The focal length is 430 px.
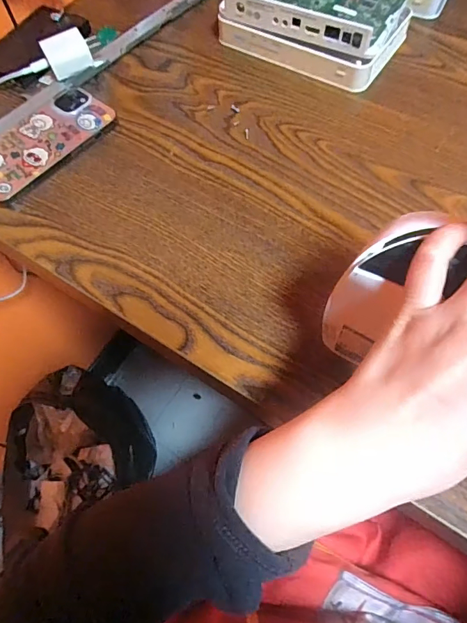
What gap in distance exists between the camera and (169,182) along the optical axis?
0.385 metres

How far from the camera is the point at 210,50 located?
0.461m

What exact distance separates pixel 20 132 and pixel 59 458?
22.69 inches

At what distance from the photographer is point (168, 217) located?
36.7 cm

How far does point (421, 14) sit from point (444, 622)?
602 millimetres

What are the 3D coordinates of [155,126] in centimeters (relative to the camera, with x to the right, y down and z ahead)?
(-7.5, -17.9, 41.6)

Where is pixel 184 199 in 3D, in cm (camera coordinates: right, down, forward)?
(-4.3, -9.8, 37.5)

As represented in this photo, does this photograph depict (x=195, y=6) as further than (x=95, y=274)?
Yes

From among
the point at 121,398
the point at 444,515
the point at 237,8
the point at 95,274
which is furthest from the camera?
the point at 121,398

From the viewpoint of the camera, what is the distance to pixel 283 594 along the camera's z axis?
1.242 ft

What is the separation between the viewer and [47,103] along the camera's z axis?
412 millimetres

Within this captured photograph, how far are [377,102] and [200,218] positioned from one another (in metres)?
0.221

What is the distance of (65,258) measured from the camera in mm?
349

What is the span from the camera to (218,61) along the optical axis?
1.492 feet

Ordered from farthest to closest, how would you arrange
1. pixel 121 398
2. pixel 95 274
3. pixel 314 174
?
pixel 121 398, pixel 314 174, pixel 95 274

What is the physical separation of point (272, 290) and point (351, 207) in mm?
107

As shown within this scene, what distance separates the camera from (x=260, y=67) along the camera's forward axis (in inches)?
17.75

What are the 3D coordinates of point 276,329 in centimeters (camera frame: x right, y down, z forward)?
(3.2, 1.3, 32.1)

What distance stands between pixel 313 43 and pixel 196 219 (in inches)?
8.93

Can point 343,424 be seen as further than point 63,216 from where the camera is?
No

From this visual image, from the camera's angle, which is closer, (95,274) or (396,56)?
(95,274)

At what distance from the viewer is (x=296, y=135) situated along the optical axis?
40.5 cm

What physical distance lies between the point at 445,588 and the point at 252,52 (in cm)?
56.6
